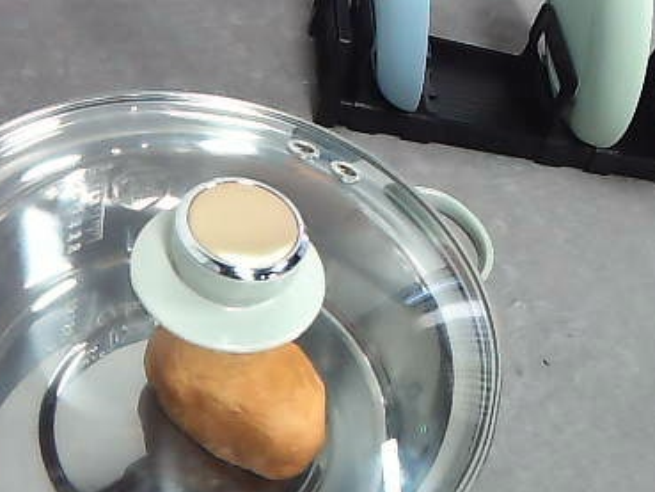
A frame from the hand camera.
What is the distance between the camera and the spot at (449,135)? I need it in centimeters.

65.2 cm

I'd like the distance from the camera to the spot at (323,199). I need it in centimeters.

40.5 cm

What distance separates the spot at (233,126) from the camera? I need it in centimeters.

40.2 cm

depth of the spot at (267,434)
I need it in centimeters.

35.6 cm

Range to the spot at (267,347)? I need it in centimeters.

29.8 cm

